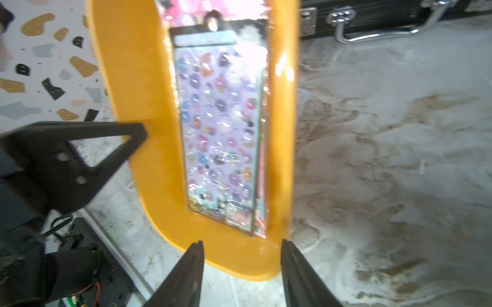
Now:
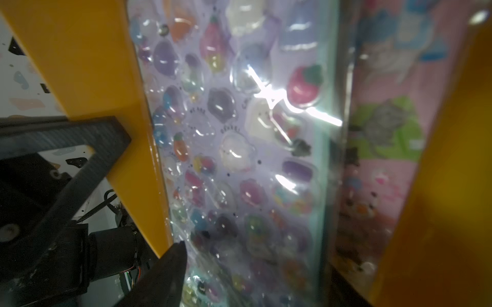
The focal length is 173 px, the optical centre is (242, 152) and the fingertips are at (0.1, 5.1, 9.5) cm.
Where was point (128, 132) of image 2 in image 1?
[148, 132]
